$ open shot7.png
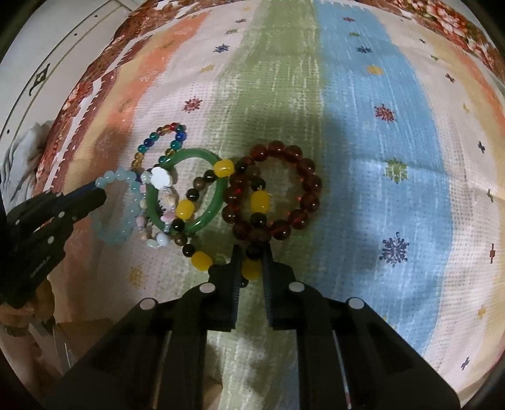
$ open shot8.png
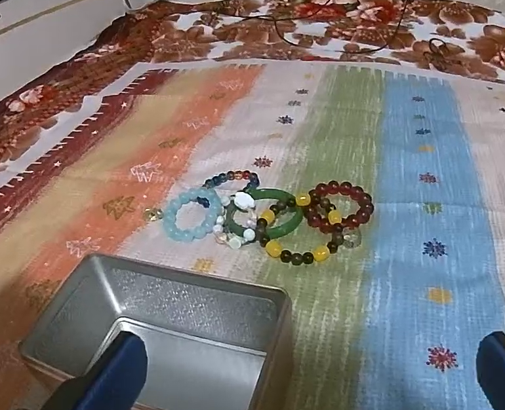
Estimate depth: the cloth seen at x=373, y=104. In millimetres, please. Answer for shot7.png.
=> Around 133mm
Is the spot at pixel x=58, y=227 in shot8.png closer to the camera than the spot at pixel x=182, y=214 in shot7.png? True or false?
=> False
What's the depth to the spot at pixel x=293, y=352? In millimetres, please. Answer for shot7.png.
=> Around 100mm
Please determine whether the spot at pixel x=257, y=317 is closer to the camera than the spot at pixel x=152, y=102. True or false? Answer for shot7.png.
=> True
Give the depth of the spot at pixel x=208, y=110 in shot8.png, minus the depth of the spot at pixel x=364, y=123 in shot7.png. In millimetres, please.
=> 476mm
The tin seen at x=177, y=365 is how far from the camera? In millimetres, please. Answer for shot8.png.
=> Around 261mm
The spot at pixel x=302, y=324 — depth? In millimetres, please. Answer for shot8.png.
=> Around 282mm
